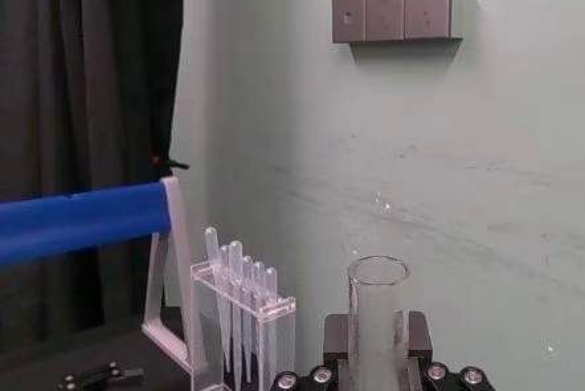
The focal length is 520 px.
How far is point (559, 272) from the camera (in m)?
0.697
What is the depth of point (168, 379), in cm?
72.8
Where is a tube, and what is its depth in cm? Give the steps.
Pixel: (379, 313)
Edge pixels: (348, 345), (406, 345)
Span in pixels = 406 − 348 = 58 px
Actual span ≈ 1.6 cm
Depth = focal length × actual span ÷ span in pixels = 520 × 1.6 ÷ 58 = 14.3 cm
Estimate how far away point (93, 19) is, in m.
0.946
